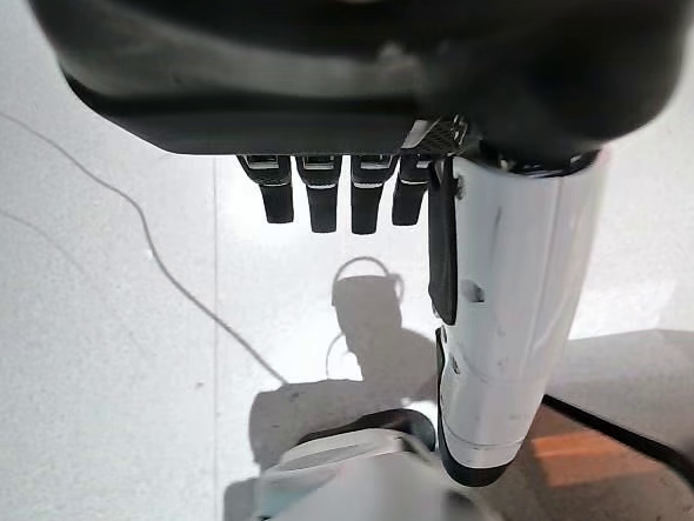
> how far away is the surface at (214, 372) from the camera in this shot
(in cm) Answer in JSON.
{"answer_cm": 54.0}
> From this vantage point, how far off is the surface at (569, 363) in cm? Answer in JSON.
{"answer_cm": 51.4}
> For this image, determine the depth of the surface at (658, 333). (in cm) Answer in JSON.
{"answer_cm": 51.7}
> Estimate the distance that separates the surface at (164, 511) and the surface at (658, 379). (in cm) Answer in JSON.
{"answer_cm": 66.7}
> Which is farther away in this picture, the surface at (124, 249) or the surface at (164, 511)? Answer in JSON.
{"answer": "surface at (124, 249)"}
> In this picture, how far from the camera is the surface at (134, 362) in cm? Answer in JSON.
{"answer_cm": 55.2}
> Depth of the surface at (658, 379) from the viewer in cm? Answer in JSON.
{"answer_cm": 50.5}
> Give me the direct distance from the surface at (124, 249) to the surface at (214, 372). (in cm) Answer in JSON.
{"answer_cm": 25.0}
